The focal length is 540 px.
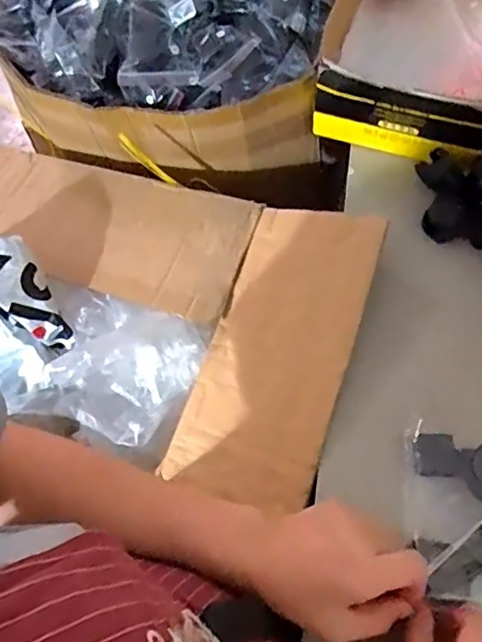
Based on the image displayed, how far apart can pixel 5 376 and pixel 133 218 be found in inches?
9.97

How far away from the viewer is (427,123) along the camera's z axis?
0.581 m

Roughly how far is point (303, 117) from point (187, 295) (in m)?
0.272

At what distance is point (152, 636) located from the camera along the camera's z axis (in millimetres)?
256

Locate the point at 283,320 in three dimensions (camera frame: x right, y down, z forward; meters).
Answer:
(0.045, -0.002, 0.580)

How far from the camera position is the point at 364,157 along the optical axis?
654 millimetres

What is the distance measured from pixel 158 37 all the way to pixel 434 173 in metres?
0.365

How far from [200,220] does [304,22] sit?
0.946 feet

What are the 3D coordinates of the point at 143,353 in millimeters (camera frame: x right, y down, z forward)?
(-113, 36, 641)

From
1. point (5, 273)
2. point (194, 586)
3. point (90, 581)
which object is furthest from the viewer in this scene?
point (5, 273)

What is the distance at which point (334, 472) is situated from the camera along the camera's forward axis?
50.2cm

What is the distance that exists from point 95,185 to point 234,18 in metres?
0.278

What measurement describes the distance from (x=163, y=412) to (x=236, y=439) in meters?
0.128

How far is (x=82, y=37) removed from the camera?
68.7 centimetres

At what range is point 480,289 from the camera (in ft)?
1.814

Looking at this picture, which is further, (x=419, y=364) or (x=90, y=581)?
(x=419, y=364)

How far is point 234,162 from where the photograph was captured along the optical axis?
0.731 m

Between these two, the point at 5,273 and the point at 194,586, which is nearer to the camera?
the point at 194,586

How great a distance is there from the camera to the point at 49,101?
689 millimetres

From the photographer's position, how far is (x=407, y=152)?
0.627 metres

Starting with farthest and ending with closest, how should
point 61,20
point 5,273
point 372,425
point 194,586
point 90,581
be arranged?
point 61,20, point 5,273, point 372,425, point 194,586, point 90,581

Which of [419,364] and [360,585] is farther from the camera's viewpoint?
[419,364]

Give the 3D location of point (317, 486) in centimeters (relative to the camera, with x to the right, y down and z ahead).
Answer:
(6.9, 14.7, 49.8)
